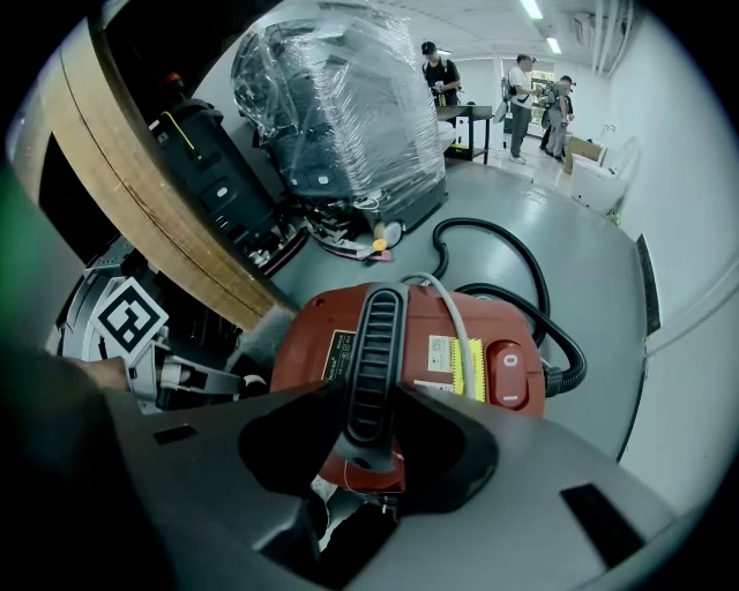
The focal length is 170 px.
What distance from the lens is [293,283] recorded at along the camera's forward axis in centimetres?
89.0

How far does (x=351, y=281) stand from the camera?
784 mm

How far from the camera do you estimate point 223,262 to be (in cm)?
34.9

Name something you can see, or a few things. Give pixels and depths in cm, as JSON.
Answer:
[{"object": "hose", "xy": [517, 299], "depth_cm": 48.5}]

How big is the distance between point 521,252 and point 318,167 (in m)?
0.913

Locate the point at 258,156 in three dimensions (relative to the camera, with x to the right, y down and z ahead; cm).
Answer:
(-92.2, -117.7, 107.9)

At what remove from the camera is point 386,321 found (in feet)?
0.383

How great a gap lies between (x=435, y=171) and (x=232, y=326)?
1204 mm

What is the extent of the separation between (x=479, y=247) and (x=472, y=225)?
0.168 metres

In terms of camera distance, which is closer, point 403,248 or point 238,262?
point 238,262

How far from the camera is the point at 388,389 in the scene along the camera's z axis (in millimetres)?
96

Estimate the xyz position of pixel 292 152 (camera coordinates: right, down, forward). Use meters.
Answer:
(-0.300, -0.572, 0.545)

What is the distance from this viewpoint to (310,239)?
3.540ft

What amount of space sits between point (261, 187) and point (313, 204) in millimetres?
323

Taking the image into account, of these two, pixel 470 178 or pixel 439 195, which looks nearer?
pixel 439 195

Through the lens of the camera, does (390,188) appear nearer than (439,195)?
Yes

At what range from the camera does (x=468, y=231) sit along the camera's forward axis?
0.766 meters

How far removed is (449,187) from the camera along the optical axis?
3.408 feet
